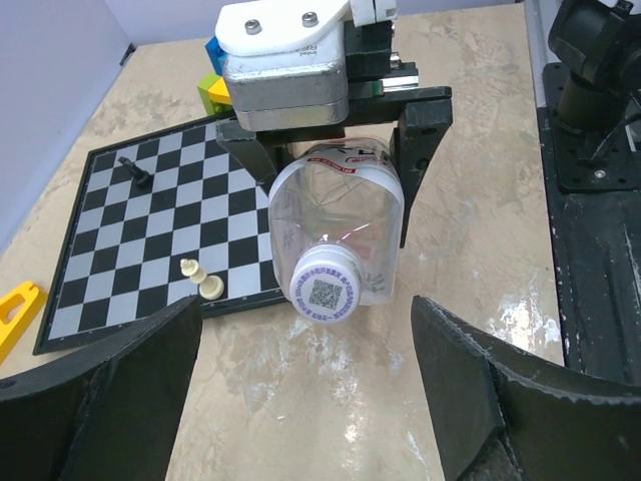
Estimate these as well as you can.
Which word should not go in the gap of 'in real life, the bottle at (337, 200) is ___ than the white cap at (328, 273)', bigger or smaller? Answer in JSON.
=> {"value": "smaller"}
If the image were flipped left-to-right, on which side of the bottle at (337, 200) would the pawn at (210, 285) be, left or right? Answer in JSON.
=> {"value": "right"}
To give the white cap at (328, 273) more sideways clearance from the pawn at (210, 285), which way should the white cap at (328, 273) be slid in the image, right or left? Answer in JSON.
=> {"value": "right"}
